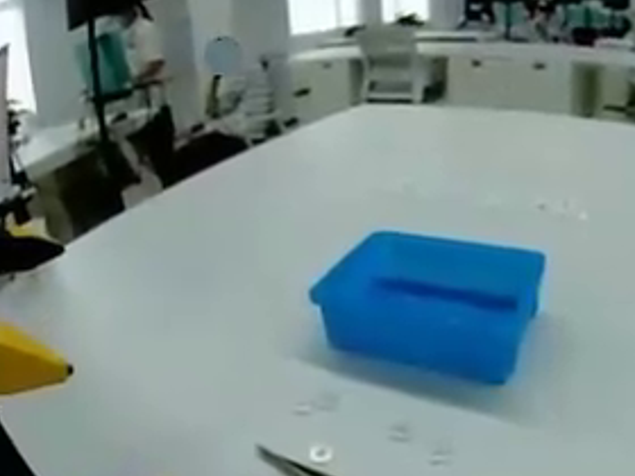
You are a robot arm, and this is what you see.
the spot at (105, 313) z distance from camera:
52.5 centimeters
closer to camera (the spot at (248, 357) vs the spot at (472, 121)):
the spot at (248, 357)
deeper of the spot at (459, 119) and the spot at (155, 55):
the spot at (155, 55)
